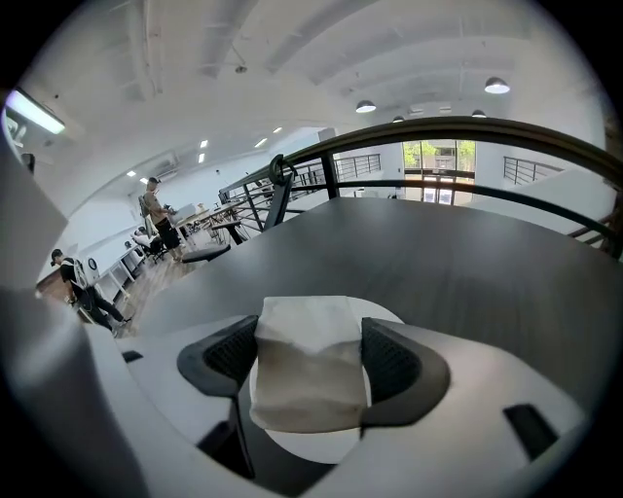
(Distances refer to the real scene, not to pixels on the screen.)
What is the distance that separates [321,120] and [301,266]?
549.7 cm

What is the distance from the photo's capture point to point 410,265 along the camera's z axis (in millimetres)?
200

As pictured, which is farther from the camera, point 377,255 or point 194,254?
point 194,254

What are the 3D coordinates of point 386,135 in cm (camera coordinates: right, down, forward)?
(26.4, -39.4, 40.5)

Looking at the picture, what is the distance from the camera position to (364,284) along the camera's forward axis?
0.195 m

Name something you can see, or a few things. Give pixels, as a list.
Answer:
- tissue (307, 336)

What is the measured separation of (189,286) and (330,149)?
2.410 feet

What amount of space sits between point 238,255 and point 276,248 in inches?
4.39

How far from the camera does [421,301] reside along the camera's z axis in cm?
14.7

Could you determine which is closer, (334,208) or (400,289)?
(400,289)

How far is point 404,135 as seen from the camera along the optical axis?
36.7cm

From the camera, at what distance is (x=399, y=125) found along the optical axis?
1.145 feet

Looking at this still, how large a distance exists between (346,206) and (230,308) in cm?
46.1

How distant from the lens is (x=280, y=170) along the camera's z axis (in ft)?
2.361

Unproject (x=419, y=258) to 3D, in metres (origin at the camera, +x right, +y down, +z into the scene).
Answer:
(0.174, 0.015, 0.206)

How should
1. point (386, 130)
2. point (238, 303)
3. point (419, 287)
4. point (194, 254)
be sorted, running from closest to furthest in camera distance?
point (419, 287) → point (238, 303) → point (386, 130) → point (194, 254)

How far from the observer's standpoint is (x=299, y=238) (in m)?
0.366

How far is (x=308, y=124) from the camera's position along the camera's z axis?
3653 mm
